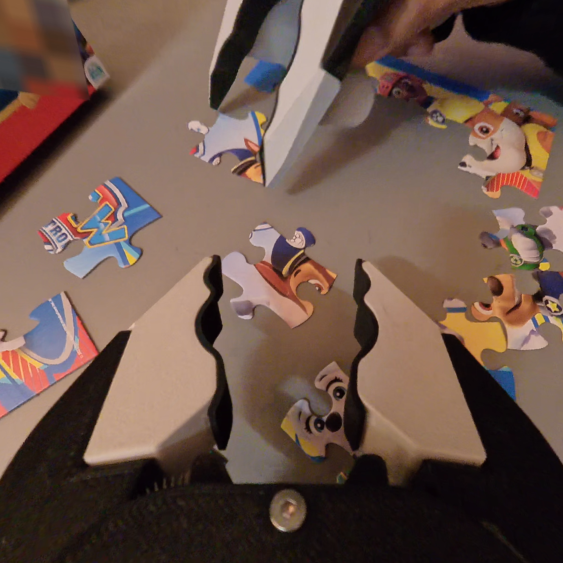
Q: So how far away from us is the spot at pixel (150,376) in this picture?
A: 7.8 centimeters
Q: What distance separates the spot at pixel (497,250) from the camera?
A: 19.9 centimeters
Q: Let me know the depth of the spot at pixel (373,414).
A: 6.7 centimeters
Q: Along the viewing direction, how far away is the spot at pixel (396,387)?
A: 7.4 centimeters
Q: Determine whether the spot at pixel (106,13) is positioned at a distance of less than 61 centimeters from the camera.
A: Yep
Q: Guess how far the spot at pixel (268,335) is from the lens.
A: 17.5 centimeters
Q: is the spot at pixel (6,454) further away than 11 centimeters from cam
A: Yep
